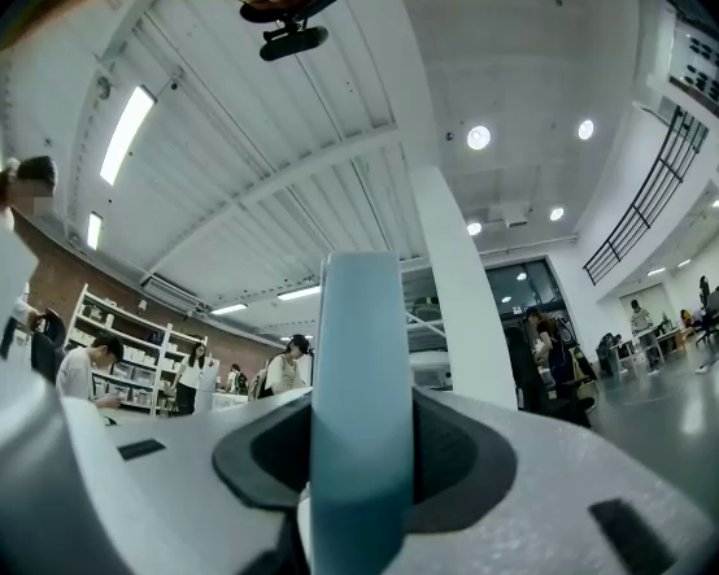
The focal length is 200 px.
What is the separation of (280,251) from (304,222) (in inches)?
29.02

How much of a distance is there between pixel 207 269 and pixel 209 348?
2676mm

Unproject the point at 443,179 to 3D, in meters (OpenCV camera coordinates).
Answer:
(0.638, -0.826, 1.330)

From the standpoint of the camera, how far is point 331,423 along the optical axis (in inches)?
2.74

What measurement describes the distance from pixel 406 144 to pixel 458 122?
369.3cm

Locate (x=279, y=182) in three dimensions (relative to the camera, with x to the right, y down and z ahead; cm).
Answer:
(-75.5, -100.1, 166.4)

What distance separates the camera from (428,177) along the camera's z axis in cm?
140.1

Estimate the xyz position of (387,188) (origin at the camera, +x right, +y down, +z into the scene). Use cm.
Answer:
(29.8, -105.8, 196.6)

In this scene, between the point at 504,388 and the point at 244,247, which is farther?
the point at 244,247

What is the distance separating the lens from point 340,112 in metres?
1.280

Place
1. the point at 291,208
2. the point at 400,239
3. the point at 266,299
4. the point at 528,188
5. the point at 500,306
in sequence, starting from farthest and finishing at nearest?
1. the point at 500,306
2. the point at 528,188
3. the point at 266,299
4. the point at 400,239
5. the point at 291,208

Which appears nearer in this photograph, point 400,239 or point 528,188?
point 400,239

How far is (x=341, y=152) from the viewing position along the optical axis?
1448 millimetres

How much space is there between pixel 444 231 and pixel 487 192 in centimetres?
543.1

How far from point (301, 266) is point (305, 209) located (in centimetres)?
123.3

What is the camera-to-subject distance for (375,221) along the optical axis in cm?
237.5

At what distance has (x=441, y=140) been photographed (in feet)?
12.348

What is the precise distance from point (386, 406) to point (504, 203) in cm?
714.4

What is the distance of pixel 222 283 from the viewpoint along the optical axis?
366.7 centimetres

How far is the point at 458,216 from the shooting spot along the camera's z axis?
1135 mm

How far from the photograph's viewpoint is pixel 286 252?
2.863 m

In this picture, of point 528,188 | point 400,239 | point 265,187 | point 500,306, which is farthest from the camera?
point 500,306

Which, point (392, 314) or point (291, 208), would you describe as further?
point (291, 208)
